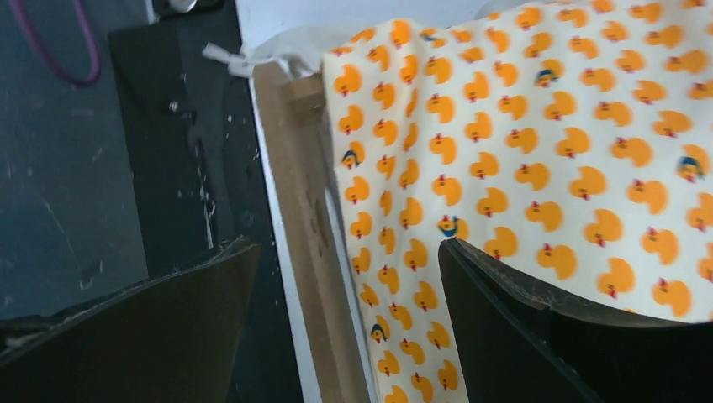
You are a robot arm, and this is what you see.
Which has the larger distance to the camera, the surface at (604, 351) or the surface at (492, 219)?
The surface at (492, 219).
When you look at this photo, can you tell me which of the two, the surface at (430, 177) or the surface at (587, 344), is positioned farther away from the camera that took it?
The surface at (430, 177).
What's the distance between the surface at (30, 55) and the surface at (206, 183)?
I get 19.5 centimetres.
what depth is the surface at (30, 55) at
It's roughly 33.3 centimetres from the lens.
Is it the case that the surface at (206, 183) is closer to the camera than the surface at (708, 191)?
no
Between the surface at (604, 351) and the surface at (587, 344), how far is it?
Around 0.4 centimetres, point to point.
